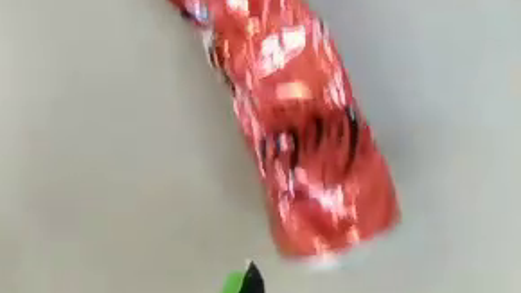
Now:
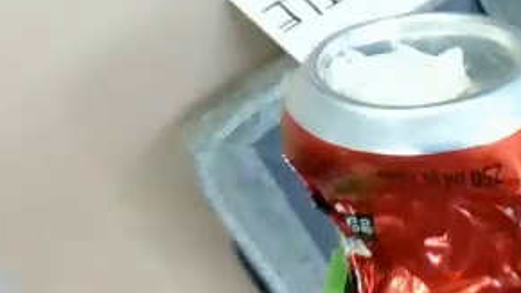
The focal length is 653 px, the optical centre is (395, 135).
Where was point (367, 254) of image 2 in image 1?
moved
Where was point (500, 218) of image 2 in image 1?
moved
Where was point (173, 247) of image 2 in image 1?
out of view
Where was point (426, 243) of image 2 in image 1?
moved
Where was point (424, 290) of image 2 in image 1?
moved
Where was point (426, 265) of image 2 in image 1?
moved
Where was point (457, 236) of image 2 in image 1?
moved
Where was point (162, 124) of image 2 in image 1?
out of view
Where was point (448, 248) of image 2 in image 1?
moved
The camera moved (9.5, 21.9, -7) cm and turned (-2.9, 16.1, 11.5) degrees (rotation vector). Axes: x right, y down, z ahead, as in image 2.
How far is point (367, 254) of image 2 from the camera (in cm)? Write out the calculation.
Same point in image 1: it moved, so can't triangulate
Estimated depth ≈ 13.0 cm
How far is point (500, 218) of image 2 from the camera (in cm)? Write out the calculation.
Same point in image 1: it moved, so can't triangulate
Estimated depth ≈ 12.6 cm
